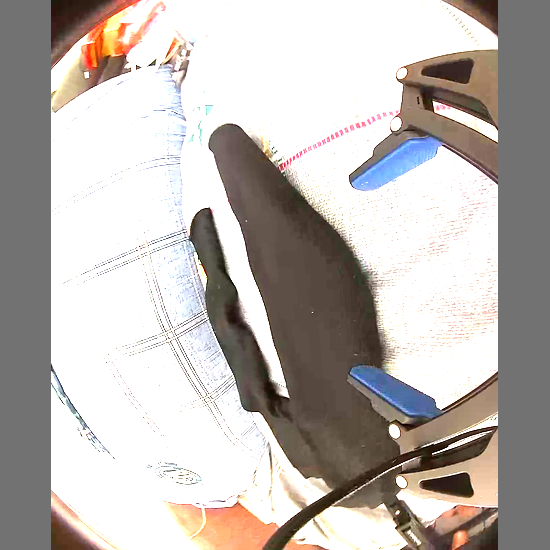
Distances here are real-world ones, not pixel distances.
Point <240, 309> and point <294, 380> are twelve centimetres apart.
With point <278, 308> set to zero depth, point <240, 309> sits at nine centimetres.
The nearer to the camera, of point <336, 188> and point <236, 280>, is point <336, 188>.
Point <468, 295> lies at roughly ten centimetres from the camera.
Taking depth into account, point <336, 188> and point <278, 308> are eleven centimetres apart.
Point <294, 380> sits nineteen centimetres from the camera.
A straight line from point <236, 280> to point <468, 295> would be twenty-four centimetres long.
